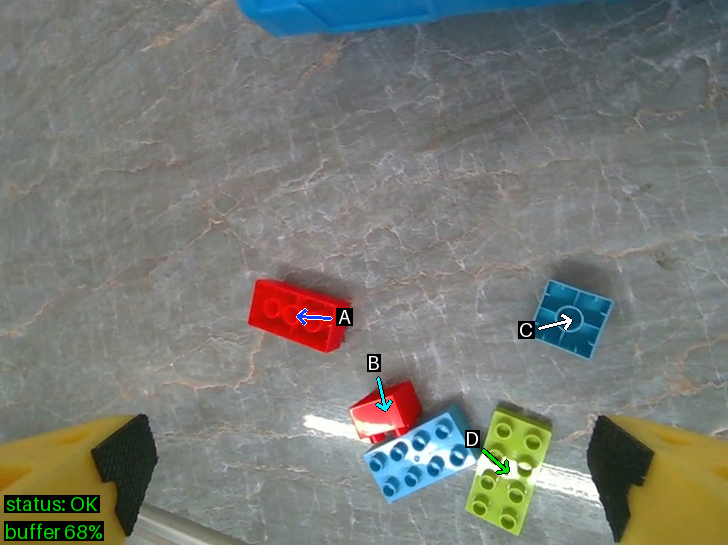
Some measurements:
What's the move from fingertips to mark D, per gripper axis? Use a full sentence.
The fingertips will meet mark D after a gripper-frame move of 7.8 centimetres to the right, 13.8 centimetres down and 10.4 centimetres forward.
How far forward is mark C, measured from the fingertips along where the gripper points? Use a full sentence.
The forward distance from the fingertips along the tool axis to mark C is 12.2 centimetres.
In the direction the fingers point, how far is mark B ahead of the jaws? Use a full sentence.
Only counting the approach direction, mark B is forward of the fingertip plane by 12.4 centimetres.
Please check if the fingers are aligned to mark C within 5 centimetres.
nope
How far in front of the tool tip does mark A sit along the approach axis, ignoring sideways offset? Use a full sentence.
The forward offset of mark A from the gripper's fingertips along the tool axis is 17.7 centimetres.
